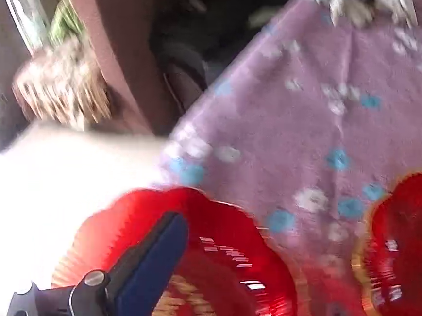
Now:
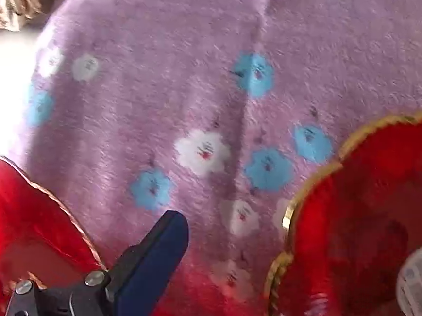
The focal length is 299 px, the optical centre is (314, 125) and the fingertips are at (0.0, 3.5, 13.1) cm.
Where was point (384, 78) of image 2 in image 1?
[412, 156]
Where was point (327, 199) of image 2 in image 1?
[383, 215]
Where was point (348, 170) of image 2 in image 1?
[391, 201]
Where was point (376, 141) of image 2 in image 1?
[406, 185]
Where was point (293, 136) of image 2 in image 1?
[364, 190]
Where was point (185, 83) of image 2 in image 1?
[297, 164]
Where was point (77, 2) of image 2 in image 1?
[212, 114]
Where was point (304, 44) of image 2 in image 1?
[365, 142]
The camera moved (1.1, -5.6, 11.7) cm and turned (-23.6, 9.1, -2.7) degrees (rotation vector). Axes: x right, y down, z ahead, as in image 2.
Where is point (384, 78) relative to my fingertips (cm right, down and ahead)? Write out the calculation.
Same point in image 1: (412, 156)
Lens distortion: too large to triangulate
Depth by eye ≈ 16.3 cm
Right of the camera ≈ 3.9 cm
Down from the camera ≈ -2.7 cm
From the fingertips = (right, down, depth) - fingertips = (3.9, -2.7, 16.3) - (0.0, 3.5, 13.1) = (3.9, -6.2, 3.2) cm
Between the fingers? no
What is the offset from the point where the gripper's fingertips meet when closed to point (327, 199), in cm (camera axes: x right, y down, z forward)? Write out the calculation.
Same point in image 1: (383, 215)
Lens distortion: small
Corrected for the turn = (383, 215) rotated by (23.6, -9.1, 2.7) degrees = (331, 90)
Disparity in y = 90 - 199 = -109 px
Pixels from centre = 90 - 125 = -35 px
Depth = (focal length · move down - pixels from centre · move ahead) / disparity = (299 · (-5.6) - (-35) · 11.7) / (-109) = (-1674.4 - (-409.5)) / (-109) = -1264.9 / (-109) = 11.6 cm
Right of the camera = (x - centre x) · depth / focal length = (327 - 314) · 11.6 / 299 = 0.5 cm
Down from the camera = (y - centre y) · depth / focal length = (199 - 125) · 11.6 / 299 = 2.9 cm
From the fingertips = (right, down, depth) - fingertips = (0.5, 2.9, 11.6) - (0.0, 3.5, 13.1) = (0.5, -0.6, -1.5) cm
Between the fingers? yes
